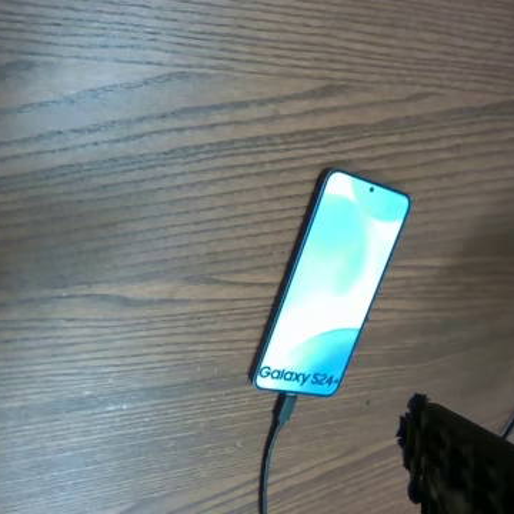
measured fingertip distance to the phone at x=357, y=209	0.249 meters
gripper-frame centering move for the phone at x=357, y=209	right: 0.112 meters, down: 0.034 meters
